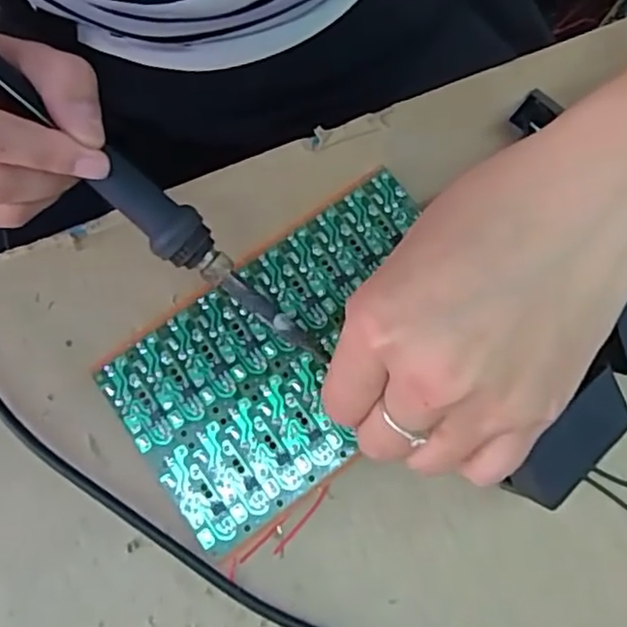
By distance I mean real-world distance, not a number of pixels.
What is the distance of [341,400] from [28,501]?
0.145 meters

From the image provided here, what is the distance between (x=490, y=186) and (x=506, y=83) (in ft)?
0.508

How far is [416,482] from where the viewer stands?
0.961 feet

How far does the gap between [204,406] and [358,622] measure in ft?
0.342

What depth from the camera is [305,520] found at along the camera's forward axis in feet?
0.943

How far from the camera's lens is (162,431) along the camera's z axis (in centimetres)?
27.9

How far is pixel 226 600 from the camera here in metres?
0.280

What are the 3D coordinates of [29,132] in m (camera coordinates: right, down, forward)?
(-0.098, -0.063, 0.218)

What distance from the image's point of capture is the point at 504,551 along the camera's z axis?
0.964 ft

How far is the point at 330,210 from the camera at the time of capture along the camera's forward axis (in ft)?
0.979

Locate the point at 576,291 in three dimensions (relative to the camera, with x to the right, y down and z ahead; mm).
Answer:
(75, -8, 199)

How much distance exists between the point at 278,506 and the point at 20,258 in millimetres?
158

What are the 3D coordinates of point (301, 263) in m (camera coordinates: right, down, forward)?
(-0.006, -0.024, 0.293)

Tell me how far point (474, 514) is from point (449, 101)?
0.190m

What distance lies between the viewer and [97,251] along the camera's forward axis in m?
0.298

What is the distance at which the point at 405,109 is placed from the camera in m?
0.318

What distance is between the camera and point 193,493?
10.88 inches

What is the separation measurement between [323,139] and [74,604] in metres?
0.227
